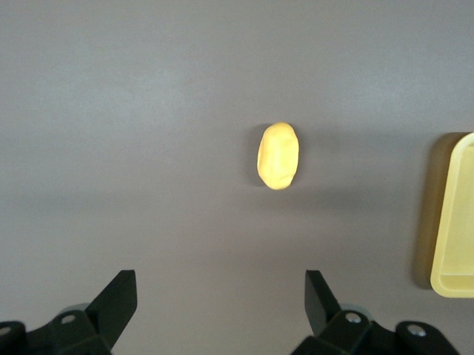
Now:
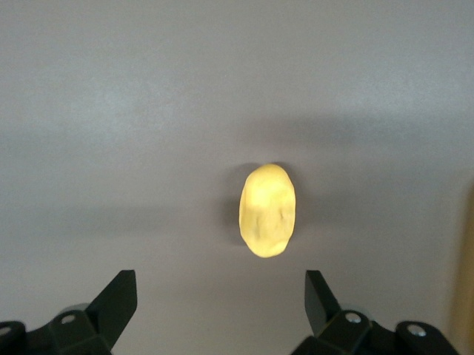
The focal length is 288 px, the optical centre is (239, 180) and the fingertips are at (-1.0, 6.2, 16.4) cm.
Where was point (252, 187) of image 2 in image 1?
[268, 136]
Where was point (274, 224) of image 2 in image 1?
[283, 163]
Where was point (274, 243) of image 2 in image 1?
[283, 177]
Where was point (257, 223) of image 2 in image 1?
[271, 162]
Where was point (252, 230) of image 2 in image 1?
[267, 167]
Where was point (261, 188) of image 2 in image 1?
[274, 137]
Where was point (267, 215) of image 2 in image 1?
[279, 156]
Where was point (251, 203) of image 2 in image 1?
[267, 147]
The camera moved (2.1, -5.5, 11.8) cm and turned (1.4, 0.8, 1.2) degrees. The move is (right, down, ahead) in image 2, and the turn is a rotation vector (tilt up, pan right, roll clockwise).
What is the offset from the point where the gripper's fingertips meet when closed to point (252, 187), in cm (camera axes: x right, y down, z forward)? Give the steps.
In image 1: (268, 136)
Lens distortion: small
With the camera's turn undone = (268, 136) rotated by (-1.4, -0.8, -1.2) degrees = (263, 143)
Disparity in y = 143 - 187 = -44 px
Pixels from centre = 143 - 180 = -37 px
Depth = (focal length · move down - pixels from centre · move ahead) / disparity = (288 · (-5.5) - (-37) · 11.8) / (-44) = (-1584 - (-436.6)) / (-44) = -1147.4 / (-44) = 26.1 cm
Right of the camera = (x - centre x) · depth / focal length = (252 - 239) · 26.1 / 288 = 1.2 cm
Down from the camera = (y - centre y) · depth / focal length = (187 - 180) · 26.1 / 288 = 0.6 cm
Offset = (right, down, depth) - fingertips = (1.2, 0.6, 26.1) - (-1.0, 6.2, 16.4) = (2.2, -5.6, 9.7) cm
Between the fingers? no
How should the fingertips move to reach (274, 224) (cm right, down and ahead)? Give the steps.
In image 1: (283, 163)
Lens distortion: small
With the camera's turn undone = (283, 163) rotated by (-1.4, -0.8, -1.2) degrees = (279, 169)
Disparity in y = 169 - 224 = -55 px
Pixels from centre = 169 - 180 = -11 px
Depth = (focal length · move down - pixels from centre · move ahead) / disparity = (288 · (-5.5) - (-11) · 11.8) / (-55) = (-1584 - (-129.8)) / (-55) = -1454.2 / (-55) = 26.4 cm
Right of the camera = (x - centre x) · depth / focal length = (274 - 239) · 26.4 / 288 = 3.2 cm
Down from the camera = (y - centre y) · depth / focal length = (224 - 180) · 26.4 / 288 = 4.0 cm
Offset = (right, down, depth) - fingertips = (3.2, 4.0, 26.4) - (-1.0, 6.2, 16.4) = (4.2, -2.2, 10.0) cm
Between the fingers? no
